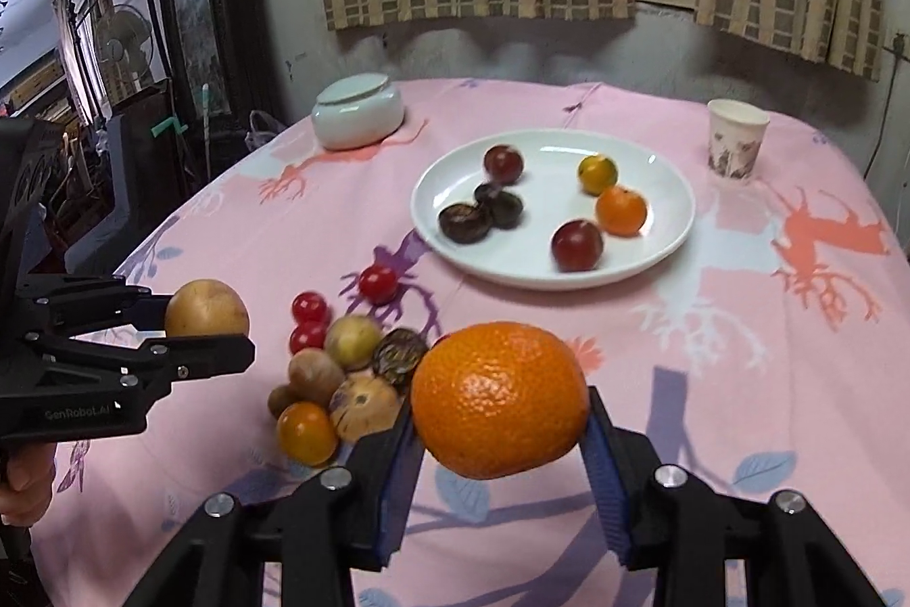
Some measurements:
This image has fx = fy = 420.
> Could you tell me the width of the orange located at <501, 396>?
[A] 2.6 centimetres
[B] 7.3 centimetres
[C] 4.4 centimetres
[C]
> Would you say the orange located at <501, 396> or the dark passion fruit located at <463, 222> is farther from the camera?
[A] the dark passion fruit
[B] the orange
[A]
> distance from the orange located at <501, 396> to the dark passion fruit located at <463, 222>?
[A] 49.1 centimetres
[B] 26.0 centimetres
[B]
